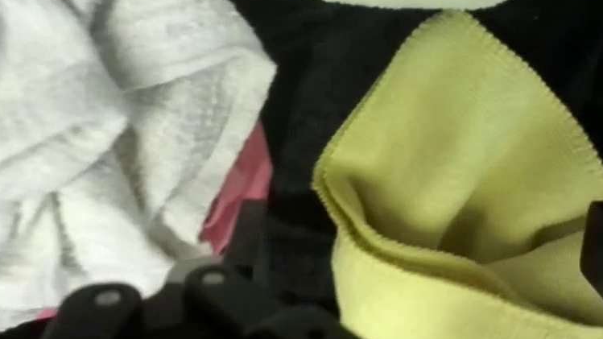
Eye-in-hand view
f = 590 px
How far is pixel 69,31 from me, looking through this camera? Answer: Roughly 0.166 m
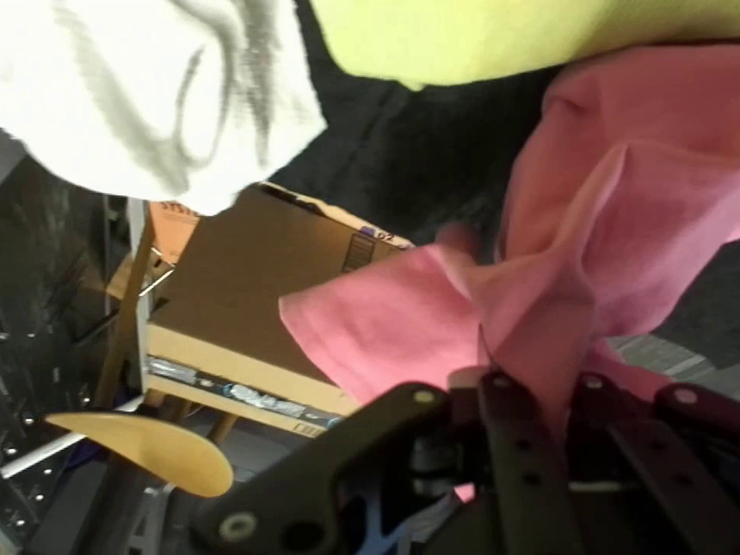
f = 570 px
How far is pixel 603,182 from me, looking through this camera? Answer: Roughly 0.142 m
